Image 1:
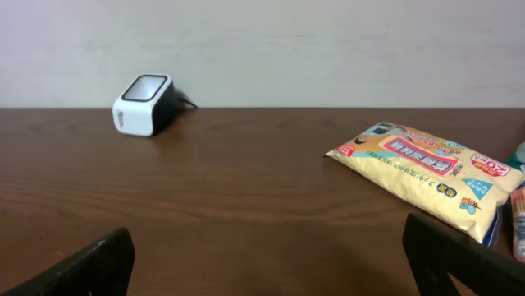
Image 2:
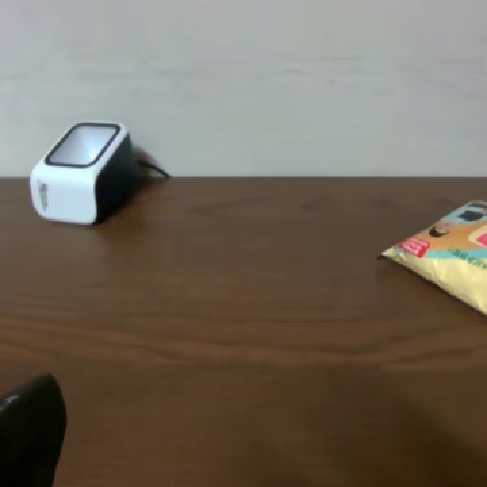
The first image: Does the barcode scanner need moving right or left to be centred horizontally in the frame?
right
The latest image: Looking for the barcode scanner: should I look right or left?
left
